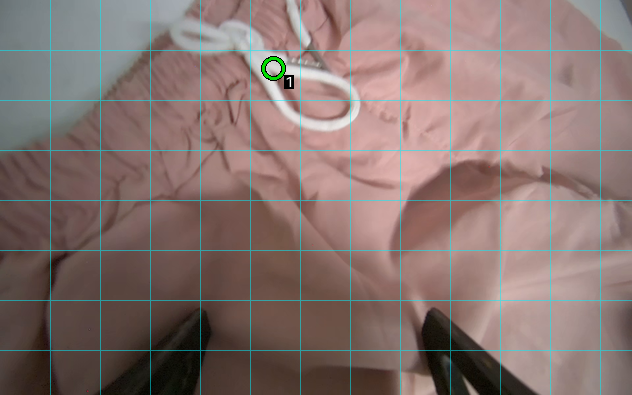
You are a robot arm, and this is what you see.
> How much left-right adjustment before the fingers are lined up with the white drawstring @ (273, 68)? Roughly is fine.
Measured left/right from the fingertips, the white drawstring @ (273, 68) sits 0.02 m left.
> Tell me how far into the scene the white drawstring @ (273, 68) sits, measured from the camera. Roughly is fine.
The white drawstring @ (273, 68) sits 0.12 m from the camera.
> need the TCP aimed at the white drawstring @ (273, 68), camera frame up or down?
To line up on the white drawstring @ (273, 68), the camera view shows the gripper should go up.
